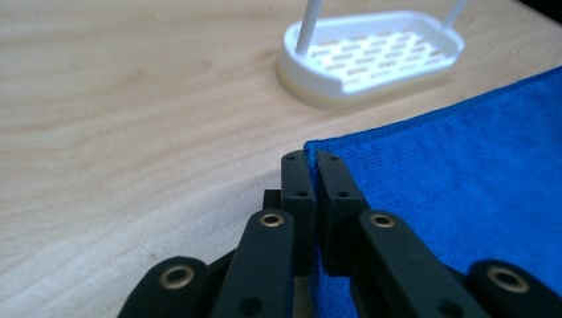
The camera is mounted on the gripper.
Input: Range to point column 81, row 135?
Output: 0.141 meters
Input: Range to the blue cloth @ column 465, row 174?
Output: 0.174 meters
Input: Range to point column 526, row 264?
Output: 0.136 meters
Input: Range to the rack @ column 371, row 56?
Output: 0.218 meters
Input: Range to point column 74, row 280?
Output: 0.105 meters
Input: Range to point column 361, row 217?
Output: 0.072 meters
